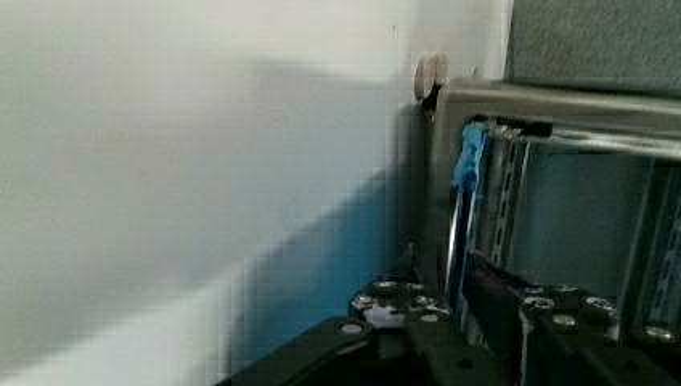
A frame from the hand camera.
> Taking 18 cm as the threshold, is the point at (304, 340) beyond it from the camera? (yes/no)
no
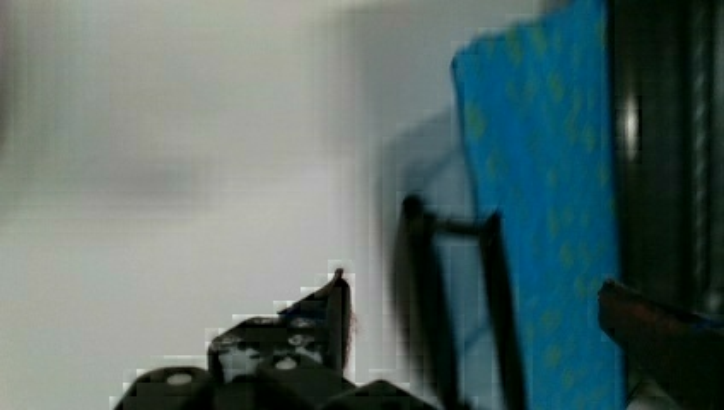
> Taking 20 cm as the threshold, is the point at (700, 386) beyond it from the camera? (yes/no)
no
